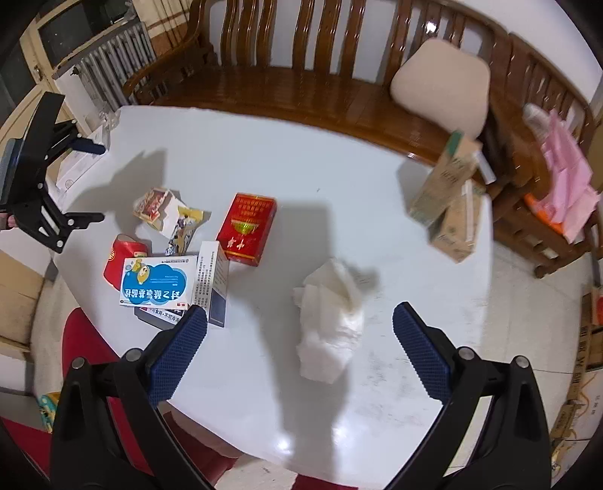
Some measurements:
Prompt: Distance of the spot at pixel (x=207, y=416) from the lens? Tell me briefly.
Response: Maybe 20.0 cm.

Prompt: Determine the distance from the spot at pixel (x=356, y=126) to the spot at pixel (x=136, y=287). Answer in a sentence.
Response: My estimate is 78.1 cm.

Prompt: Which one is more distant from the lens: the spot at pixel (x=356, y=126) or the spot at pixel (x=263, y=280)? Answer in a sentence.
Response: I'd go with the spot at pixel (x=356, y=126).

